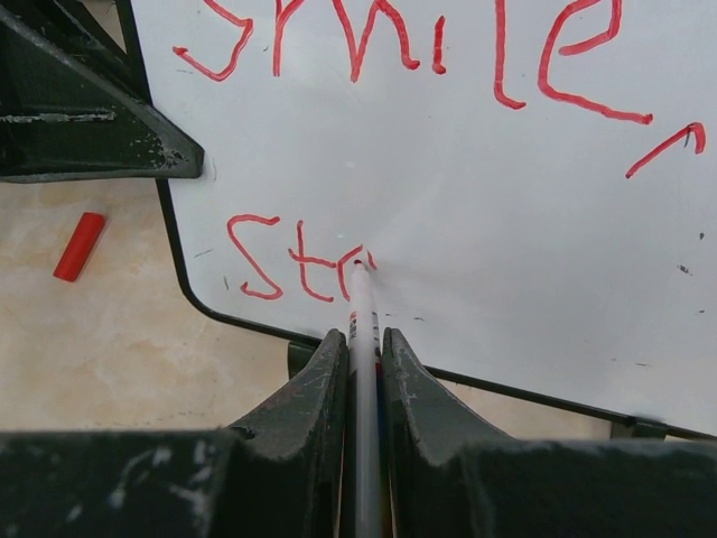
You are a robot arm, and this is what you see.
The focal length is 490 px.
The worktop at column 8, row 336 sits 11.1 in from the camera.
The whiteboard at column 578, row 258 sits 6.8 in from the camera.
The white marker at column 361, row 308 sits 6.4 in from the camera.
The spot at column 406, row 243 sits 7.6 in from the camera.
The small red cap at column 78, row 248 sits 11.2 in from the camera.
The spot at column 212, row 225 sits 8.6 in from the camera.
